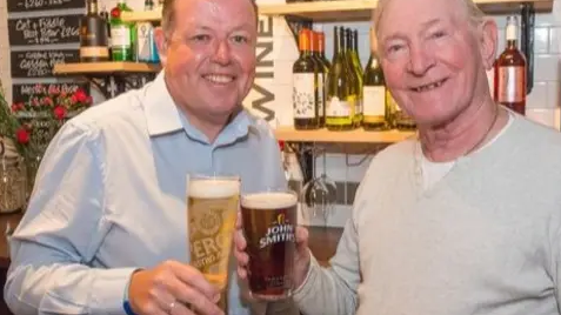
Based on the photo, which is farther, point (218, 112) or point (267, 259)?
point (218, 112)

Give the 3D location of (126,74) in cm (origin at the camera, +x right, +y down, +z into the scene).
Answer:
(-68, -37, 302)

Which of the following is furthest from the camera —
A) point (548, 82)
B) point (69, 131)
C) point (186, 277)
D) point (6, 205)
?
point (6, 205)

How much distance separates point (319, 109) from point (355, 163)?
36cm

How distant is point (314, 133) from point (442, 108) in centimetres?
111

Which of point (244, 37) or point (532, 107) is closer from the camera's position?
point (244, 37)

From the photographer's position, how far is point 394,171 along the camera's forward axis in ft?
4.69

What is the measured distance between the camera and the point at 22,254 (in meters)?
1.39

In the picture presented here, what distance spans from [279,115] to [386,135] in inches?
26.0

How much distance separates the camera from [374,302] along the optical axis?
1318 millimetres

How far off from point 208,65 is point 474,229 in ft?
2.04

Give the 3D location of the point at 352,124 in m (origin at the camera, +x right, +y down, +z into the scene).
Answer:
(0.25, -0.12, 2.39)

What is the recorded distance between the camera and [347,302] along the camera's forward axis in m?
1.47

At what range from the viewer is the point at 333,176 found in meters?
2.75

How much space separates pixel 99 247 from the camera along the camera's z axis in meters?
1.44

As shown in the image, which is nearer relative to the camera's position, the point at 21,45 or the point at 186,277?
the point at 186,277

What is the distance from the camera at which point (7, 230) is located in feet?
8.43

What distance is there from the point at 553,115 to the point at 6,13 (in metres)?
2.55

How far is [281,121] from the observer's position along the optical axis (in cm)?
281

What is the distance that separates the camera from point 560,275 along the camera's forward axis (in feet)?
3.78

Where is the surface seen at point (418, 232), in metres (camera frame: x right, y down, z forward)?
(0.26, 0.14, 1.29)

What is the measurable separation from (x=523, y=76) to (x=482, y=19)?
0.89m

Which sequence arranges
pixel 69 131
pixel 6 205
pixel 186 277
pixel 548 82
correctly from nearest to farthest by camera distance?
pixel 186 277, pixel 69 131, pixel 548 82, pixel 6 205
